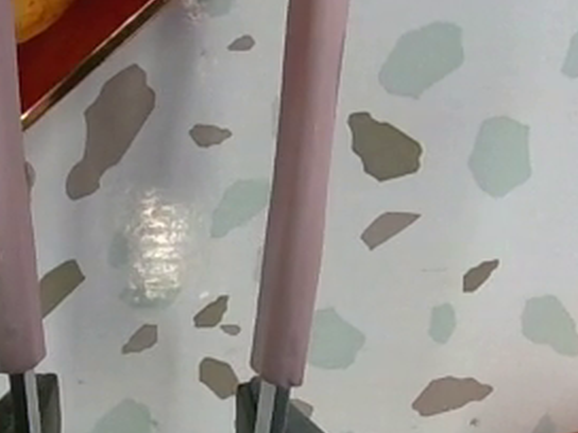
Need depth of the spot at (83,323) from the camera. (Unit: m)
Answer:
0.190
Could you figure out which of the spot at (538,351) and the spot at (145,179) is farther away?
Answer:
spot at (538,351)
Please report the distance between the lens and the spot at (69,249). (Unit: m)
Answer:
0.182
Estimate depth: the spot at (134,194). (Unit: m)
Answer:
0.180
I want to know how far the spot at (134,194) is from the spot at (145,179). (Unit: m)
Answer:
0.004
Give me the depth of the spot at (436,143). (Unit: m)
Answer:
0.193
Please determine how far apart the spot at (538,351) and the spot at (69,249) are. (Unit: m)
Answer:
0.124
How far does the spot at (251,260) lie from the point of view of this shot? (Unit: m)
Answer:
0.194
